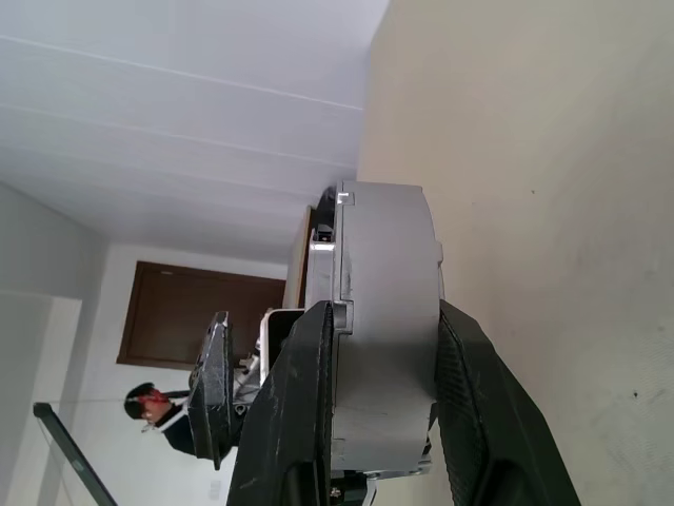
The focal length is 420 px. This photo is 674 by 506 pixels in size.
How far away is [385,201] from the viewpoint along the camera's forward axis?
0.101m

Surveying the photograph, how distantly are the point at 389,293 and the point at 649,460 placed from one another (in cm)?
12.4

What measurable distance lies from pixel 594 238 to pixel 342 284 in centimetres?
13.8

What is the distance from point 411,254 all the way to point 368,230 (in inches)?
0.44

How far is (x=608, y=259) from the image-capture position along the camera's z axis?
0.165 meters

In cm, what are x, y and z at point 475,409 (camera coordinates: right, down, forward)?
(2.3, 2.6, 6.7)

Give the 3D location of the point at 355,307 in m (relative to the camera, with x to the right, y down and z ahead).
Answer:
(0.005, 0.011, 0.085)

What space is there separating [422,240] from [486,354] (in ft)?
0.096

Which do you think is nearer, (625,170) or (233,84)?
(625,170)

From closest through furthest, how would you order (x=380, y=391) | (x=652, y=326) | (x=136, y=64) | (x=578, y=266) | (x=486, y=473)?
(x=486, y=473) → (x=380, y=391) → (x=652, y=326) → (x=578, y=266) → (x=136, y=64)

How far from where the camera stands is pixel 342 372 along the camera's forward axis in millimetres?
87

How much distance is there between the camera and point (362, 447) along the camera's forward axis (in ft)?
0.315

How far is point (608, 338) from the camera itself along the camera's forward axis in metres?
0.160

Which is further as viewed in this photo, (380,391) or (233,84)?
(233,84)

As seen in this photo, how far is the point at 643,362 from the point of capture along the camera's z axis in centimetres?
14.4

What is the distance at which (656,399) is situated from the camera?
13.8cm

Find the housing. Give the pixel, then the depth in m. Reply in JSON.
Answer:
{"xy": [383, 244], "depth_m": 0.092}

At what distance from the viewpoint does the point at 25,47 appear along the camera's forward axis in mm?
867
